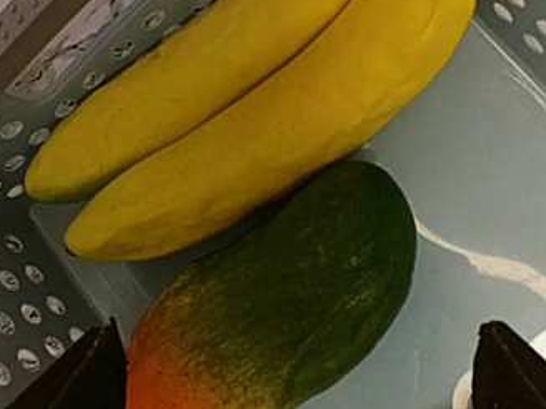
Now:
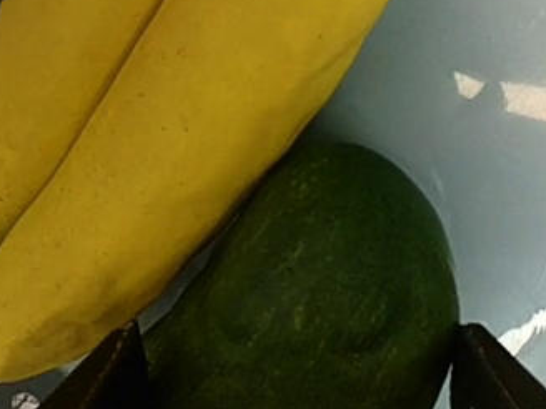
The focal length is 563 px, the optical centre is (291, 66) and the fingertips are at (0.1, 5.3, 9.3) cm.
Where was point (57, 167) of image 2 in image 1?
[194, 129]
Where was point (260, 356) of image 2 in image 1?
[295, 253]
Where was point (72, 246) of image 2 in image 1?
[194, 175]
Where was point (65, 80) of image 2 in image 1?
[221, 81]
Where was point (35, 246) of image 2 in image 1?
[164, 170]
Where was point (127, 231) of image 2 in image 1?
[235, 174]
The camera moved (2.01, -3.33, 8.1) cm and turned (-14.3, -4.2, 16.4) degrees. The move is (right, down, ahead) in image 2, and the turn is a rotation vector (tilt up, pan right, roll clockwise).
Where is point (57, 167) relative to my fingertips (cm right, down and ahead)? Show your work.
In image 1: (194, 129)
Lens distortion: too large to triangulate
Depth by eye ≈ 10.2 cm
Right of the camera ≈ -4.6 cm
Down from the camera ≈ 2.0 cm
Offset = (right, down, depth) − fingertips = (-4.6, 2.0, 10.2) − (0.1, 5.3, 9.3) = (-4.7, -3.3, 0.9) cm
Between the fingers? no
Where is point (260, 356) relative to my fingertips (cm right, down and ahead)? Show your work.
In image 1: (295, 253)
Lens distortion: large, but it mostly cancels out here
Corrected for the turn = (295, 253) rotated by (14.3, 4.2, -16.4) degrees = (366, 94)
Parallax in y = 94 − 356 = -262 px
Pixels from centre = 94 − 66 = 28 px
Depth = (focal length × move down − pixels from centre × move ahead) / parallax = (563 × (-3.33) − 28 × 8.1) / (-262) = (-1874.79 − 226.8) / (-262) = -2101.59 / (-262) = 8.0 cm
Right of the camera ≈ -0.5 cm
Down from the camera ≈ 4.6 cm
Offset = (right, down, depth) − fingertips = (-0.5, 4.6, 8.0) − (0.1, 5.3, 9.3) = (-0.6, -0.7, -1.3) cm
Between the fingers? maybe
